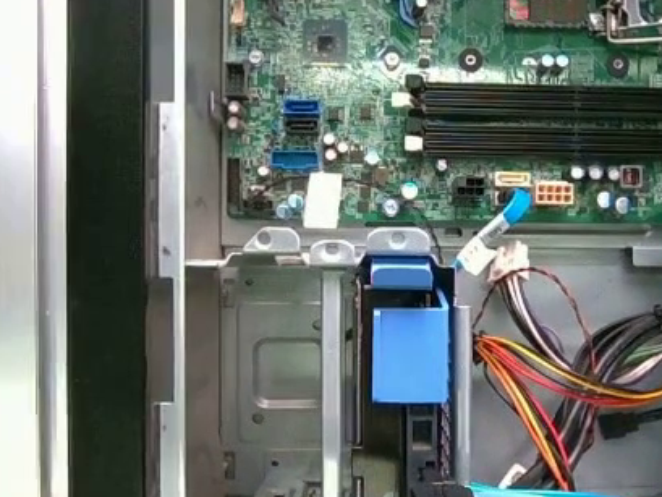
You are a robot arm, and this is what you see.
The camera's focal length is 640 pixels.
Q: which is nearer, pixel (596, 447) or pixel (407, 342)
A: pixel (407, 342)
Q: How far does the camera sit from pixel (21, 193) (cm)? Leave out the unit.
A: 16.1
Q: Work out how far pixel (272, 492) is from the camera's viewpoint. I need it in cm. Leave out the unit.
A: 31.9
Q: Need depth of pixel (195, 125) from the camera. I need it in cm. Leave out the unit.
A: 28.2
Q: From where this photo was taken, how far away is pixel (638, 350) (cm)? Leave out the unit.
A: 30.7
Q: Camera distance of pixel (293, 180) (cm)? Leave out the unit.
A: 32.0
